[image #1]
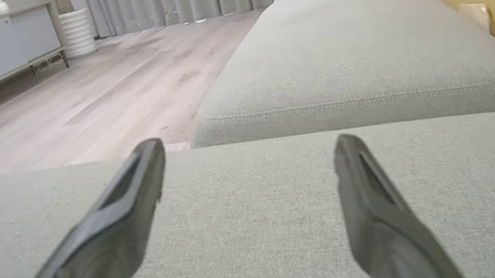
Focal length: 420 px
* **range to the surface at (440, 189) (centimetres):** 32.7
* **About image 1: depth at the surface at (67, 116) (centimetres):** 203.7
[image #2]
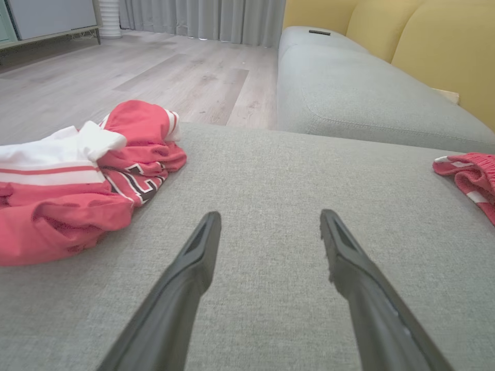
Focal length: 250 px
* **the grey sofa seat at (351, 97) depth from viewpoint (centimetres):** 65.0
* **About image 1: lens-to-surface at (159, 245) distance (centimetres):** 33.7
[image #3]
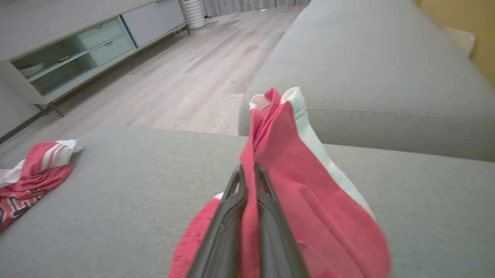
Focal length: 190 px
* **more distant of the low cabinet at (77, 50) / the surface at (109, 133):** low cabinet at (77, 50)
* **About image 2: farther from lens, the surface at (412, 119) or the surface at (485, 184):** surface at (412, 119)
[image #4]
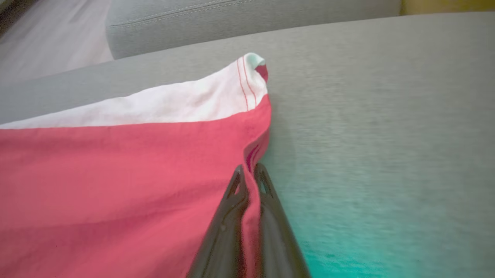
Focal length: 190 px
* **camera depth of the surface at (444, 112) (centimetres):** 9.9
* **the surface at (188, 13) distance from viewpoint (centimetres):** 31.3
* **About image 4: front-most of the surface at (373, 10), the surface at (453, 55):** surface at (453, 55)
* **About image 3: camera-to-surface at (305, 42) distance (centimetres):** 60.5
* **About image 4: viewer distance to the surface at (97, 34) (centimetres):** 105.1
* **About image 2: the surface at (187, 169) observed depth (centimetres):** 29.2
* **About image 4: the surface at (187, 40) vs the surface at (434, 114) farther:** surface at (187, 40)
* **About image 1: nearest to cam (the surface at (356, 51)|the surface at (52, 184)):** surface at (52, 184)
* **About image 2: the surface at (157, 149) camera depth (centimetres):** 25.9
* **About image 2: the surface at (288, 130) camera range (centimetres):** 71.4
